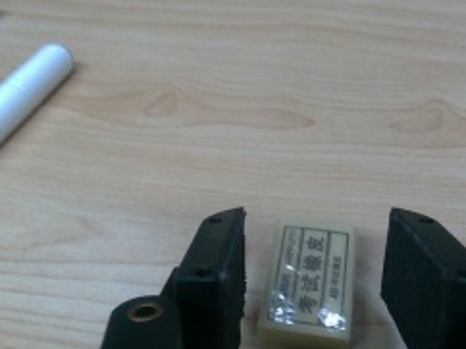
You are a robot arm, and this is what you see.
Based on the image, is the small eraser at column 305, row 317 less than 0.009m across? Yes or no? No
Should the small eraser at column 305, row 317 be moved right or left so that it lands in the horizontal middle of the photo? Left
